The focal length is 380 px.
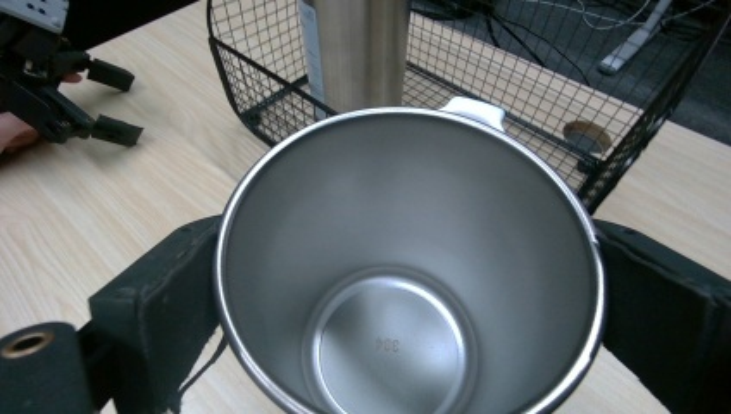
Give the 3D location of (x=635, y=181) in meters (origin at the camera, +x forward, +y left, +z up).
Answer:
(0.363, -0.264, 0.024)

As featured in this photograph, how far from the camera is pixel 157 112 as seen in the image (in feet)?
1.358

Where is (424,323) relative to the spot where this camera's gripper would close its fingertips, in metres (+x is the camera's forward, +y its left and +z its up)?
(0.006, -0.010, -0.030)

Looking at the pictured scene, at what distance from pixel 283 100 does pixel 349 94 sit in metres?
0.144

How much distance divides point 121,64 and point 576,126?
0.547 meters

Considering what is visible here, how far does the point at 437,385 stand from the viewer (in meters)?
0.105

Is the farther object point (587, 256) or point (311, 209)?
point (311, 209)

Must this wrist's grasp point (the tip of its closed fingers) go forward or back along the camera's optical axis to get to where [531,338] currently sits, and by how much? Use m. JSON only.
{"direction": "back", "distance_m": 0.021}

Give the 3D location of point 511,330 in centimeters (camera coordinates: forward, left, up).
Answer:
(9.9, -3.9, -3.3)

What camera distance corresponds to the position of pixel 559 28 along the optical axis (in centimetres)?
172.2

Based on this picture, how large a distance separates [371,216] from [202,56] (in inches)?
18.05

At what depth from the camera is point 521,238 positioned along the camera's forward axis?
99mm

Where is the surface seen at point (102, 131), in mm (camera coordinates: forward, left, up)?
(348, 246, 70)

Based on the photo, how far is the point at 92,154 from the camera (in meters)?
0.377

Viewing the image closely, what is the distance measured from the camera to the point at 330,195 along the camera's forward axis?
10.8cm

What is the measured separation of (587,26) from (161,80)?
1954 millimetres

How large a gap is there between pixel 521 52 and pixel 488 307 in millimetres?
1774

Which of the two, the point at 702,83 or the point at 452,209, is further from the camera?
the point at 702,83

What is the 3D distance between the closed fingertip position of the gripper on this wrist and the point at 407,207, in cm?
0.9

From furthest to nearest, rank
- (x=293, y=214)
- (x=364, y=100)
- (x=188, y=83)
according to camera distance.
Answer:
(x=188, y=83) > (x=364, y=100) > (x=293, y=214)

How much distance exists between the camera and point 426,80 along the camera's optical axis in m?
0.450

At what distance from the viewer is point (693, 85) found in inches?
59.75

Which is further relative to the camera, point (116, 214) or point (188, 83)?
point (188, 83)

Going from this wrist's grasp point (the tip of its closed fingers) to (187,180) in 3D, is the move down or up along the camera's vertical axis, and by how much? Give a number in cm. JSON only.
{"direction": "up", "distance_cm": 3.2}

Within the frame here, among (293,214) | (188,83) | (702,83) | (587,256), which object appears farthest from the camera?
(702,83)

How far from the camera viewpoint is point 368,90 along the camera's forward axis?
0.309 metres
